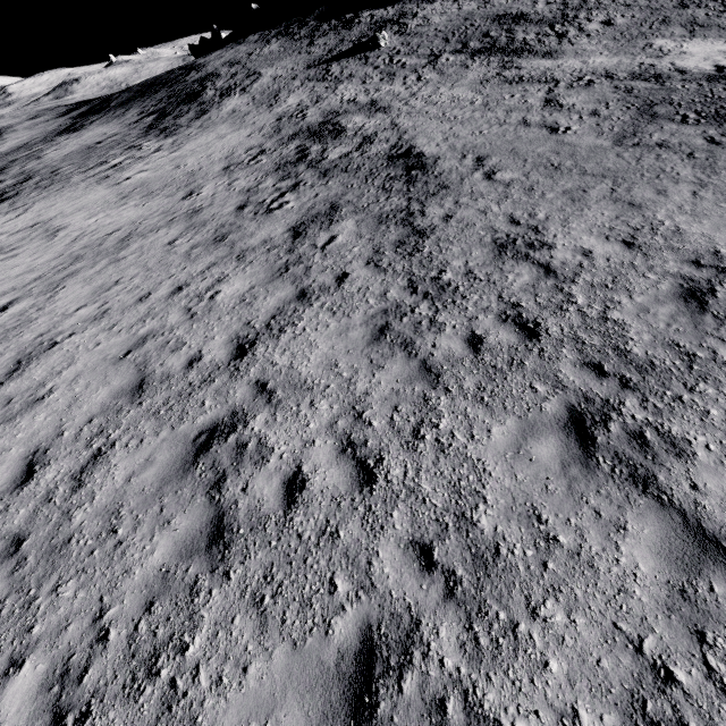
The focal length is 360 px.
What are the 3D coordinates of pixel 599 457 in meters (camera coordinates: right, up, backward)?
(3.15, -1.26, -4.84)

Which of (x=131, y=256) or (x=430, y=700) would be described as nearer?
(x=430, y=700)

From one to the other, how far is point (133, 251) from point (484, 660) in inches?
603

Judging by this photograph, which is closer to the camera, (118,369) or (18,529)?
(18,529)

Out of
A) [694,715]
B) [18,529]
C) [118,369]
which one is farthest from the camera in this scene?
[118,369]

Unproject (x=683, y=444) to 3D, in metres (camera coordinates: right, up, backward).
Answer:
(4.23, -1.07, -4.79)

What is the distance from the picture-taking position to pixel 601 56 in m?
21.8

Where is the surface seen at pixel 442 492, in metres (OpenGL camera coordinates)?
(1.06, -1.72, -4.82)

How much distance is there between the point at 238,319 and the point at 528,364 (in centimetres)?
643

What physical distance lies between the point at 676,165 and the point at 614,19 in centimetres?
2415

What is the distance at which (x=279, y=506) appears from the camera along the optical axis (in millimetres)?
5039

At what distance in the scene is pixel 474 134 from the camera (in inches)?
642

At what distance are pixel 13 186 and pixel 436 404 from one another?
1427 inches

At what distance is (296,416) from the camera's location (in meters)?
6.19

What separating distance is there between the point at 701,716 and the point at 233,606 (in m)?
4.52

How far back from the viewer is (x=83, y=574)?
4773mm

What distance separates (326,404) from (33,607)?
4.57m

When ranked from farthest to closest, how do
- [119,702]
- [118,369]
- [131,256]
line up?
[131,256], [118,369], [119,702]

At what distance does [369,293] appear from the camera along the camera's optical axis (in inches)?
342

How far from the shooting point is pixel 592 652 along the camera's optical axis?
345 cm

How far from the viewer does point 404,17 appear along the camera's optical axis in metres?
38.7

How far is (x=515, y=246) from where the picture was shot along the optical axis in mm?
9203

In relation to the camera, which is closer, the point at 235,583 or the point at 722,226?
the point at 235,583
